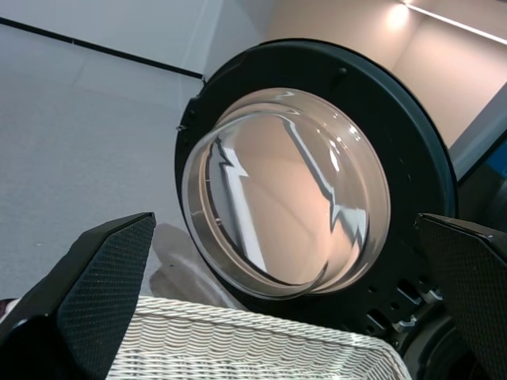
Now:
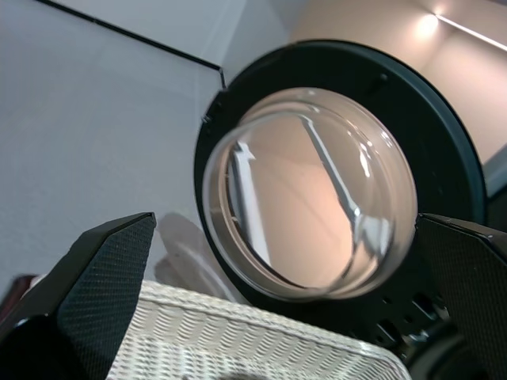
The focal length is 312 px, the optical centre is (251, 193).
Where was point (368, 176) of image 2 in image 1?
[338, 170]
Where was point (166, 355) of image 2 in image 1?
[154, 366]
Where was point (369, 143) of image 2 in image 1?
[338, 139]
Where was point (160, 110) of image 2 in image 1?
[144, 123]
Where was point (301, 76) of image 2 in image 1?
[267, 78]
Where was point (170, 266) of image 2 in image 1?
[165, 277]
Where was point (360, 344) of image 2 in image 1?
[351, 337]
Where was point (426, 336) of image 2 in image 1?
[415, 320]
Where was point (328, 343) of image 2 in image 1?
[319, 338]
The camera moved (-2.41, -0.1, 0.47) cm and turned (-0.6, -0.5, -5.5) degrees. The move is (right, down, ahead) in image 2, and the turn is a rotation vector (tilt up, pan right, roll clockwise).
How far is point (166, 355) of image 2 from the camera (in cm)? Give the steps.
In image 1: (154, 366)
Lens distortion: small
Corrected for the turn = (154, 366) rotated by (0.6, 0.5, 5.5) degrees = (142, 351)
Parallax in x = 142 - 166 = -24 px
Pixels from centre = 142 - 251 = -109 px
Depth = (focal length × move right - pixels from centre × move ahead) / parallax = (312 × (-2.41) - (-109) × 0.47) / (-24) = (-751.92 - (-51.23)) / (-24) = -700.69 / (-24) = 29.2 cm
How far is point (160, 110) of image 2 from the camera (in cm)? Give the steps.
In image 1: (144, 123)
Lens distortion: small
Corrected for the turn = (144, 123) rotated by (0.6, 0.5, 5.5) degrees = (154, 110)
Parallax in x = 154 - 160 = -6 px, too small to triangulate
Estimated depth ≈ 120.8 cm
